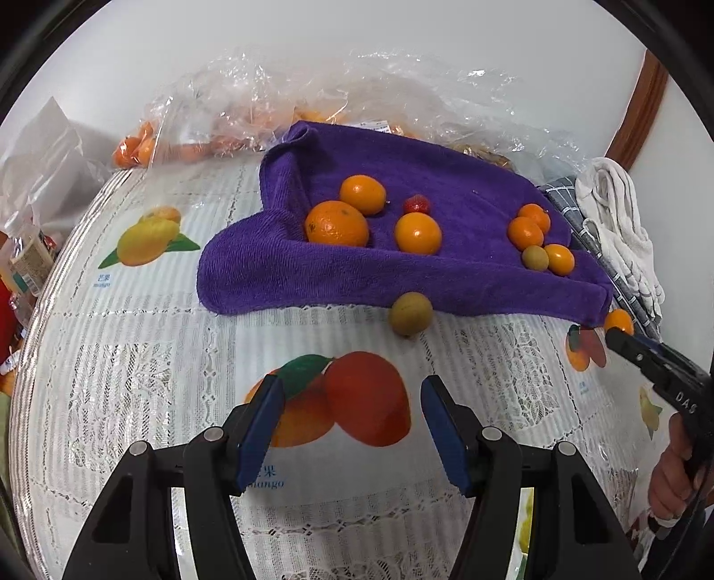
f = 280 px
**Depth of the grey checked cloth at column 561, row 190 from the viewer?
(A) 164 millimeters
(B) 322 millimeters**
B

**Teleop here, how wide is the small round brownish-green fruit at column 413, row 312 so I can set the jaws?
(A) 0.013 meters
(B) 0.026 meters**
B

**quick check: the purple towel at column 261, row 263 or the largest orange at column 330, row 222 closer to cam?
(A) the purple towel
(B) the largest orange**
A

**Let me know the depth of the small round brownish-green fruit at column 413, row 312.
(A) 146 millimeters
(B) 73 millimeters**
A

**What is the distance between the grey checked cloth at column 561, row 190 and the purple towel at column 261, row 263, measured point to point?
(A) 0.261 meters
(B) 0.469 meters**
B

